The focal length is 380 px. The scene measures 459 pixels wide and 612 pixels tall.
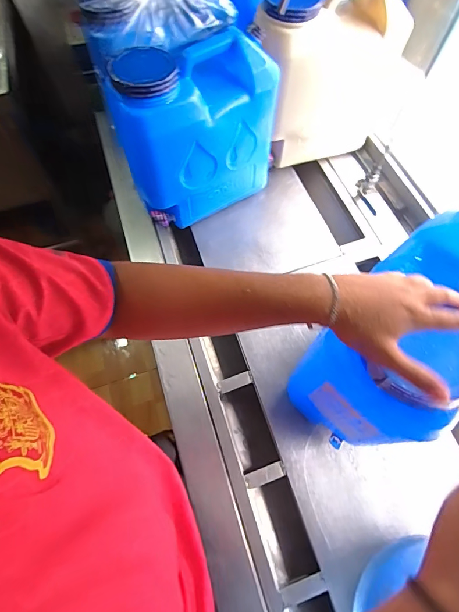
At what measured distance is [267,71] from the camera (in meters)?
0.687

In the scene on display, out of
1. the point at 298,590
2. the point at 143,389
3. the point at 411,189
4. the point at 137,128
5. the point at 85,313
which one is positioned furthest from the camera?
the point at 143,389

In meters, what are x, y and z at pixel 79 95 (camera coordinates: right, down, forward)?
(-0.560, -0.797, 1.308)

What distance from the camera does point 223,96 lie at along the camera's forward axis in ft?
2.337

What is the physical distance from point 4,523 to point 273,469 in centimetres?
62.8

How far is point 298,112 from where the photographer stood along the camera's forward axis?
86.9cm

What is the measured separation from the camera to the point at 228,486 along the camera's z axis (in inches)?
30.72

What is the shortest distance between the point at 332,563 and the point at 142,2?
3.688 feet

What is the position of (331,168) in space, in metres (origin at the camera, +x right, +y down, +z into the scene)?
(0.312, -0.428, 1.098)

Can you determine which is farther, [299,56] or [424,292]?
[299,56]

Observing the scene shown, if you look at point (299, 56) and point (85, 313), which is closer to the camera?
point (85, 313)

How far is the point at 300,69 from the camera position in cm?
76.0

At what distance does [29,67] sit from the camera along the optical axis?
1210 mm

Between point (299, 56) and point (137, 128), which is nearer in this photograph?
point (137, 128)

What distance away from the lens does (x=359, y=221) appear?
106.6 centimetres

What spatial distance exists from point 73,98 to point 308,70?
3.227 ft

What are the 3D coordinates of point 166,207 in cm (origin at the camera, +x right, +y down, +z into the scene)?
(-14.6, -23.9, 86.0)

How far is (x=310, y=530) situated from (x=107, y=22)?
1.058 m

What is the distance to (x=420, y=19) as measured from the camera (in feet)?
2.734

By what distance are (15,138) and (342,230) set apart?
91.2 centimetres

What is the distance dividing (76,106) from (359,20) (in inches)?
42.47

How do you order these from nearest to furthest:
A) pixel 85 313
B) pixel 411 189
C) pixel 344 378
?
pixel 85 313, pixel 344 378, pixel 411 189

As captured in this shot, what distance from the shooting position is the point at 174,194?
2.668 ft
